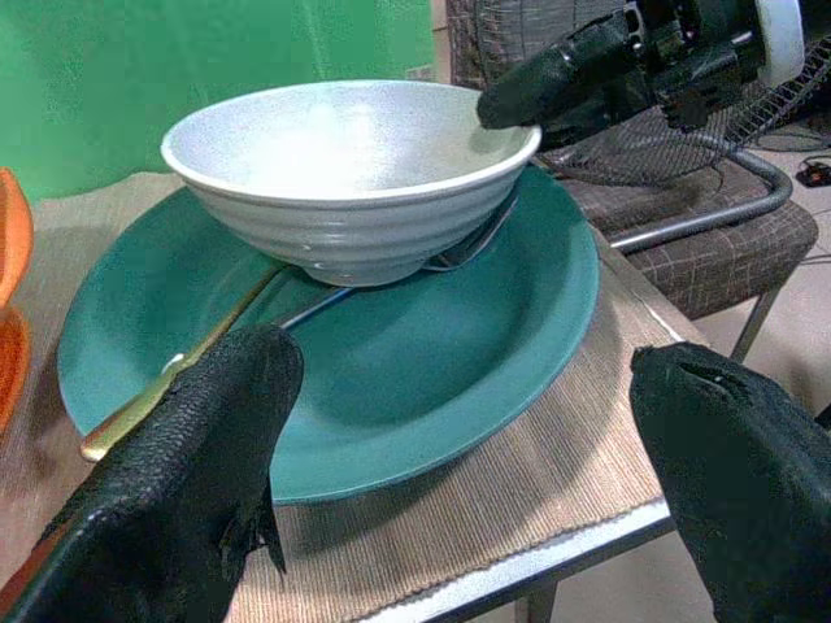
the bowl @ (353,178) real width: 11.0 centimetres
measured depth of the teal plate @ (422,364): 20.8 centimetres
